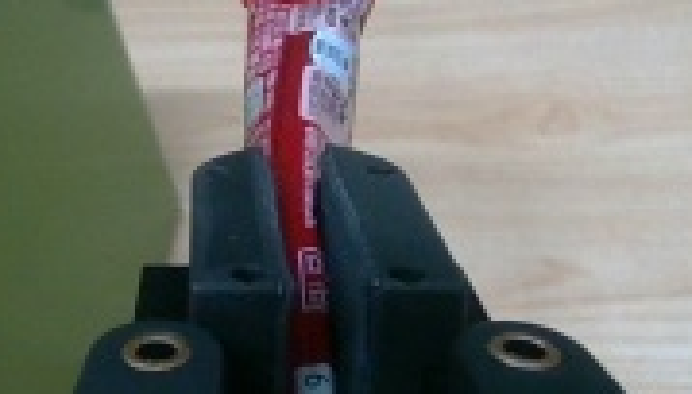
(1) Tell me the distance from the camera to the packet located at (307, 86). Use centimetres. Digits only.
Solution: 12.2
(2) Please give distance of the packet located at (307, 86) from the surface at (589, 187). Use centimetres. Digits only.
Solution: 15.4
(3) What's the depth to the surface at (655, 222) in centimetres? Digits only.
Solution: 24.6
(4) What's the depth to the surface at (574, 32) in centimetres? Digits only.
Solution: 30.4
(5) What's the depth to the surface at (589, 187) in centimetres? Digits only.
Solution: 25.6
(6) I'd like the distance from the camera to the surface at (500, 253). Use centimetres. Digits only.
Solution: 24.4
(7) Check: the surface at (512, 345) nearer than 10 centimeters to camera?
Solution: yep
